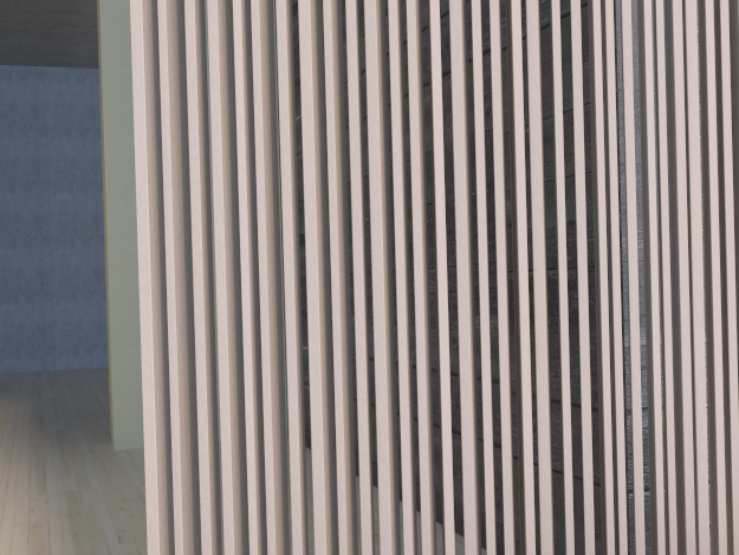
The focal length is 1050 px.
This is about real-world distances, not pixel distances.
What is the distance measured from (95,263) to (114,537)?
7050 millimetres

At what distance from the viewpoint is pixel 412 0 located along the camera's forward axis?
1.39 m

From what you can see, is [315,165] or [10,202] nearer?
[315,165]

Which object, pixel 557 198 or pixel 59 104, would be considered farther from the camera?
pixel 59 104

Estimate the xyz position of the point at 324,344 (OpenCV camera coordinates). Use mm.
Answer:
(-58, 88, 1364)

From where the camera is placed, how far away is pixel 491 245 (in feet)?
8.74

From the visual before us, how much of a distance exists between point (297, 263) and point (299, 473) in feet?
0.89

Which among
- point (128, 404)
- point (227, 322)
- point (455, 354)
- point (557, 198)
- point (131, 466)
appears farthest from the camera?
point (128, 404)

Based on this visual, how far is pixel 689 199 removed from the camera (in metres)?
1.52

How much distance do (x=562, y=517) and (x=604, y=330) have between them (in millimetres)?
982

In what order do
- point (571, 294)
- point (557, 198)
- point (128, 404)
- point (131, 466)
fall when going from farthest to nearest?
point (128, 404) > point (131, 466) > point (571, 294) > point (557, 198)

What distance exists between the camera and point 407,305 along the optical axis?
140 centimetres

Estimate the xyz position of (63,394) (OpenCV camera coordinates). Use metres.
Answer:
(-2.12, 0.81, 7.34)

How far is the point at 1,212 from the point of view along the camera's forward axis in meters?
9.56

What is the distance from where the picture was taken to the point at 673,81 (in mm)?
1521

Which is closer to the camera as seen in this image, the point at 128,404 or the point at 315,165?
the point at 315,165

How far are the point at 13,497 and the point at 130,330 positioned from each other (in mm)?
1187

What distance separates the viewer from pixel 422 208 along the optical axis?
1402 millimetres

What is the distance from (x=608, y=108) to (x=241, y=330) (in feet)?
1.97

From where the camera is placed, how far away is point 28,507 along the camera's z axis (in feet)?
11.5

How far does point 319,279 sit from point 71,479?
2951 millimetres

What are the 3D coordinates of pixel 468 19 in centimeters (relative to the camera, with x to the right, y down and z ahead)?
(26, -68, 277)

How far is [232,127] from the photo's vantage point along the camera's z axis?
1.35 m
